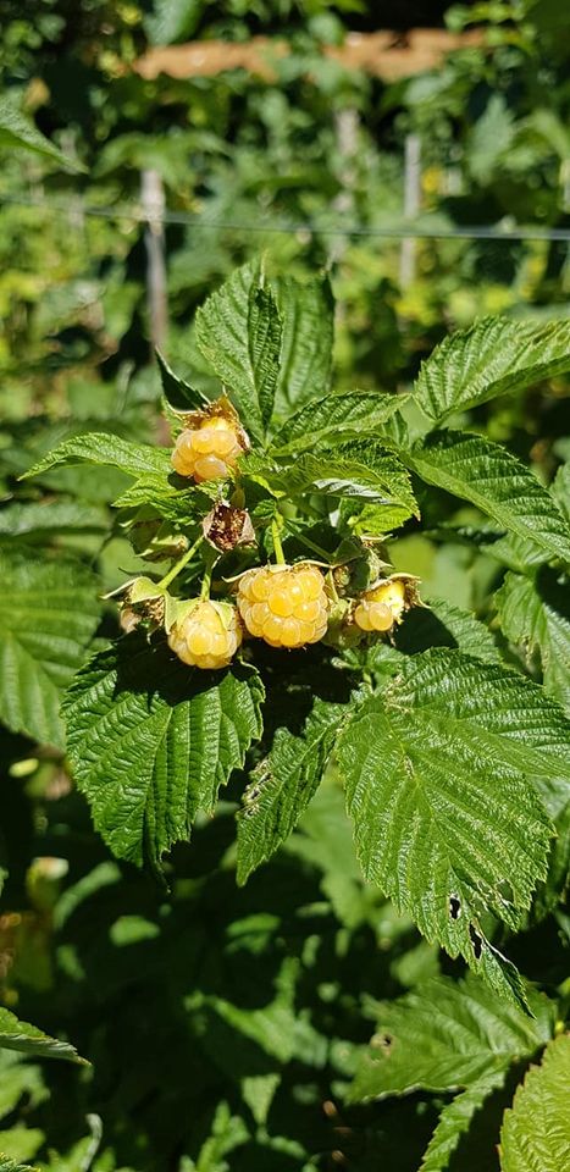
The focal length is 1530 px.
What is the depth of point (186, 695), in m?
0.359
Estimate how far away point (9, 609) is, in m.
0.462
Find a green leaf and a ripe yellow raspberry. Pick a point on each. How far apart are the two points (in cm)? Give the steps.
Green leaf: at (156, 742), depth ≈ 35.5 cm
Ripe yellow raspberry: at (285, 604), depth ≈ 32.4 cm
Difference in the image plane ≈ 4.4 cm
Depth difference = 35.5 − 32.4 = 3.1 cm
Total distance = √(difference in the image plane² + depth difference²) = √(4.4² + 3.1²) = 5.4 cm
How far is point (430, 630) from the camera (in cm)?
38.7
